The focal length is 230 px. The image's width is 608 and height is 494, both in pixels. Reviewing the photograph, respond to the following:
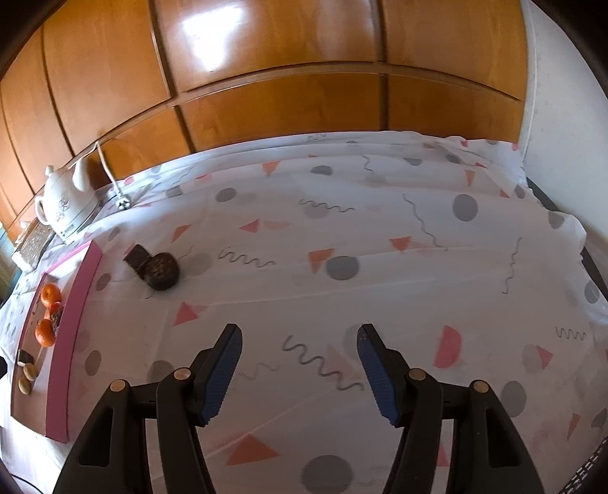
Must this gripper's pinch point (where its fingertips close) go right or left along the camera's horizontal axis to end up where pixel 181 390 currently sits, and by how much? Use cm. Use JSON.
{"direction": "left", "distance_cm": 4.1}

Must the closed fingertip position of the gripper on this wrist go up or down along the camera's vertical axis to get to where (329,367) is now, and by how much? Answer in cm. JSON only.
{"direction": "down", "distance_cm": 3.5}

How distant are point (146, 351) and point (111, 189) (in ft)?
1.63

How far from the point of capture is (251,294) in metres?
0.20

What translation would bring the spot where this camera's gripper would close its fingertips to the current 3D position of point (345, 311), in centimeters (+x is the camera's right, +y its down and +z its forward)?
(3.6, 0.0, 5.1)

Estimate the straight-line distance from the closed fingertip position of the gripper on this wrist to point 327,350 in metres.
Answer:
0.04

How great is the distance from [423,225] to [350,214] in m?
0.09

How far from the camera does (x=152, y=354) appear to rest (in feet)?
0.55

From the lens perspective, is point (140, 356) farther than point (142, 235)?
No

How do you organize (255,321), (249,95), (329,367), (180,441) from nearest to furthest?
1. (180,441)
2. (329,367)
3. (255,321)
4. (249,95)

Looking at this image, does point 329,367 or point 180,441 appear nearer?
point 180,441

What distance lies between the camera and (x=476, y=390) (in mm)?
57

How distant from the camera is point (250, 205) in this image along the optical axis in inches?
11.50

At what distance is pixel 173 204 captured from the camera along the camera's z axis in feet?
1.03

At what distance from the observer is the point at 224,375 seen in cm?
8.6

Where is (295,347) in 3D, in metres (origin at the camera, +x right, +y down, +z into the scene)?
(-0.003, 0.061, 0.167)

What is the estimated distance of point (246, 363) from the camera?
0.16m

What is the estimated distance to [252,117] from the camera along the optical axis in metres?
0.37

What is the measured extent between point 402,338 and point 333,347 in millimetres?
52

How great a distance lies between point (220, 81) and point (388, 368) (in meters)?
0.47

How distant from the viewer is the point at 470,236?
0.20 metres

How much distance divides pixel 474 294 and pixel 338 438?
16.5 centimetres

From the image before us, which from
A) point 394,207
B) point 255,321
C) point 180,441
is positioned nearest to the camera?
point 180,441

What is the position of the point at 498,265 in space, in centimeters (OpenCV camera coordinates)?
(20.7, 0.0, 17.8)

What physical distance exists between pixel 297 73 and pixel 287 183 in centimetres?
22.0

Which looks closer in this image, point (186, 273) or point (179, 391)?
point (179, 391)

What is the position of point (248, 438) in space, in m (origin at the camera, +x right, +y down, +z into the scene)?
(-0.033, 0.113, 0.120)
